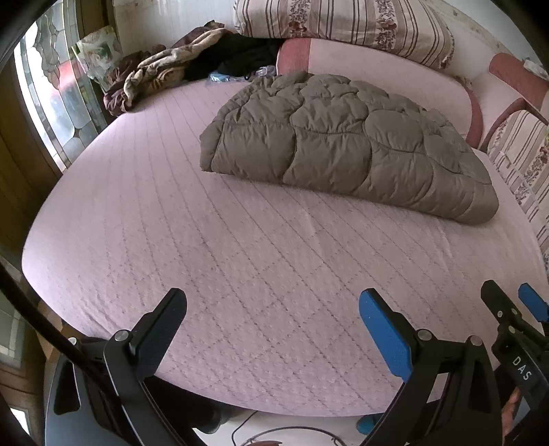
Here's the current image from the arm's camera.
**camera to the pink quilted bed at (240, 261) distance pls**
24.5 cm

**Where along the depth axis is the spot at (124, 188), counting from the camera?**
30.7 cm

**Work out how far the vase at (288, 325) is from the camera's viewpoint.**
not in view

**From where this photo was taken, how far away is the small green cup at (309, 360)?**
no small green cup in view

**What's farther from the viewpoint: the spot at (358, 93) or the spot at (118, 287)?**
the spot at (358, 93)

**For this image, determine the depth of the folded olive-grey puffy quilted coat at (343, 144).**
24.4 cm

